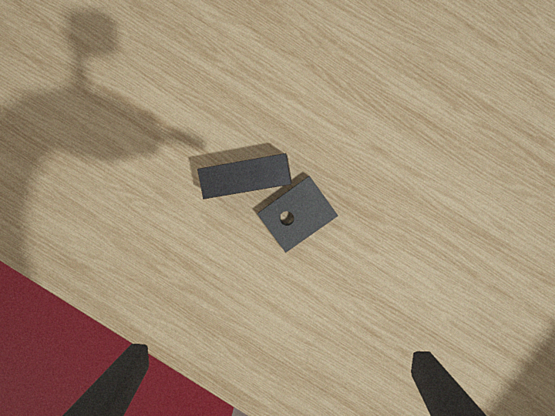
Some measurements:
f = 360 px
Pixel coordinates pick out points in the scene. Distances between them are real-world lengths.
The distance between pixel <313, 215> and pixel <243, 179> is 9cm.
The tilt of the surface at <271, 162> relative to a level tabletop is 0 deg.
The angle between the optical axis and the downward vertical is 7 deg.
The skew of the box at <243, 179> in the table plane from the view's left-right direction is 10 deg.
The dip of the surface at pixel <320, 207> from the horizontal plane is 0 deg.
